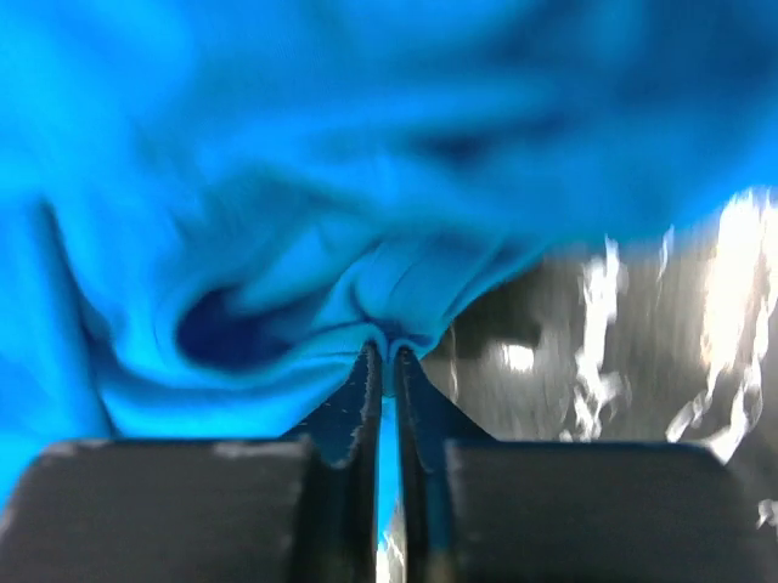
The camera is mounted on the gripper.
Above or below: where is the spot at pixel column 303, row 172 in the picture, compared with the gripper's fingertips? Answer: above
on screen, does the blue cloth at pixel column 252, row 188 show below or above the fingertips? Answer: above
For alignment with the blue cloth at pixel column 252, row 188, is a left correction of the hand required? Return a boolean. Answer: true
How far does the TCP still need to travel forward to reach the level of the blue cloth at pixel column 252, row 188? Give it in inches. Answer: 1.2
